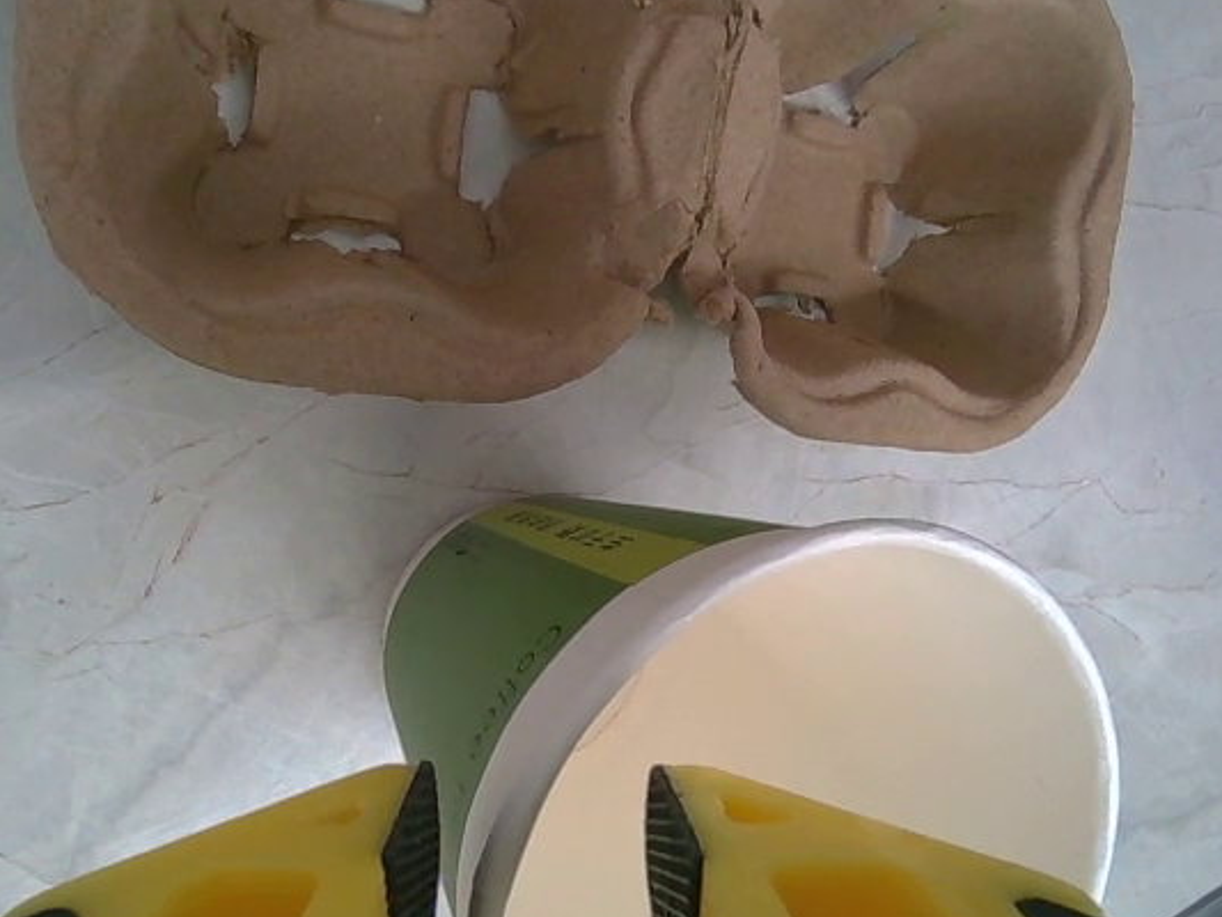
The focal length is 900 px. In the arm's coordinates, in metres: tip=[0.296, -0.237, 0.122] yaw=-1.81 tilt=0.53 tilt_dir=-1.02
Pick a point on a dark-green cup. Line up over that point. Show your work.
Dark-green cup: pixel (505, 652)
Spot straight below the gripper: (484, 747)
Error right in the image ≈ 0.005 m
Error up in the image ≈ 0.010 m
Image right, in the arm's axes = (cos(yaw), sin(yaw)) = (cos(-1.81), sin(-1.81)) = (-0.237, -0.972)
Image up, in the arm's axes = (-sin(yaw), cos(yaw)) = (0.972, -0.237)
Move = error right × image right + error up × image up = 0.005 × (-0.237, -0.972) + 0.010 × (0.972, -0.237) = (0.009, -0.007) m
New position = tip + move = (0.296, -0.237) + (0.009, -0.007) = (0.305, -0.244) m
Length of the move = √(0.009² + (-0.007)²) = 0.011 m
Already lined up (within 0.02 m)? 0.011 < 0.02, so yes
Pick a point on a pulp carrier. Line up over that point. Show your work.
Pulp carrier: pixel (572, 170)
Spot straight below the gripper: (484, 747)
Error right in the image ≈ 0.038 m
Error up in the image ≈ 0.083 m
Image right, in the arm's axes = (cos(yaw), sin(yaw)) = (cos(-1.81), sin(-1.81)) = (-0.237, -0.972)
Image up, in the arm's axes = (-sin(yaw), cos(yaw)) = (0.972, -0.237)
Move = error right × image right + error up × image up = 0.038 × (-0.237, -0.972) + 0.083 × (0.972, -0.237) = (0.072, -0.057) m
New position = tip + move = (0.296, -0.237) + (0.072, -0.057) = (0.368, -0.294) m
Length of the move = √(0.072² + (-0.057)²) = 0.092 m
Already lined up (within 0.02 m)? 0.092 ≥ 0.02, so no
